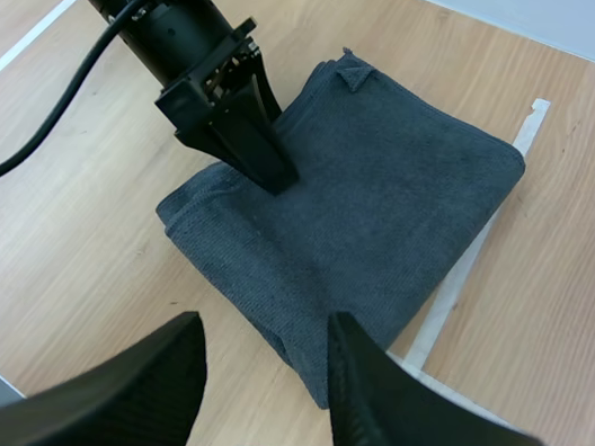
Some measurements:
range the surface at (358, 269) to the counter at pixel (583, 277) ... 15.5 centimeters
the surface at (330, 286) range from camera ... 28.5 centimeters
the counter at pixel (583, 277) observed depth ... 28.9 centimeters
